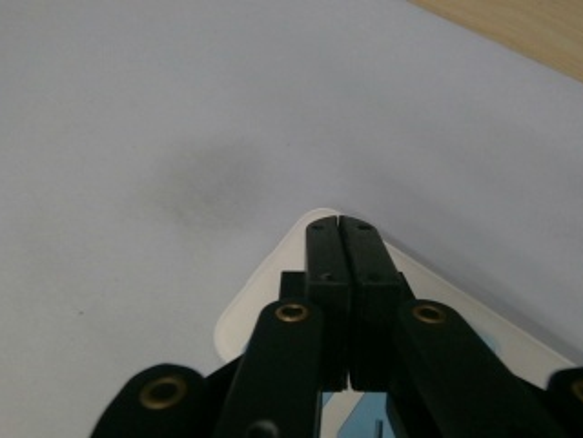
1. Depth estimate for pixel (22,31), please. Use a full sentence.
Looking through the camera, pixel (22,31) is about 27.4cm away.
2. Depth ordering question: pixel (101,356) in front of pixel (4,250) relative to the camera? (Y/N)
Y.
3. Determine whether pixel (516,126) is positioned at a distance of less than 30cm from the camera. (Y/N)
Y.
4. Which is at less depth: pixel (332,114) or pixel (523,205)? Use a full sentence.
In this photo, of pixel (332,114) and pixel (523,205), the one closer to the camera is pixel (523,205).
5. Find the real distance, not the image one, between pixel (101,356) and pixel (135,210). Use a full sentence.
Pixel (101,356) and pixel (135,210) sit about 7.1cm from each other.
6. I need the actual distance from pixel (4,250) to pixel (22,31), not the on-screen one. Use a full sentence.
In the real scene, pixel (4,250) and pixel (22,31) are separated by 16.5cm, point to point.
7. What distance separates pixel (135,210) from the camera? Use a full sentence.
From the lens, pixel (135,210) is about 20.2cm away.
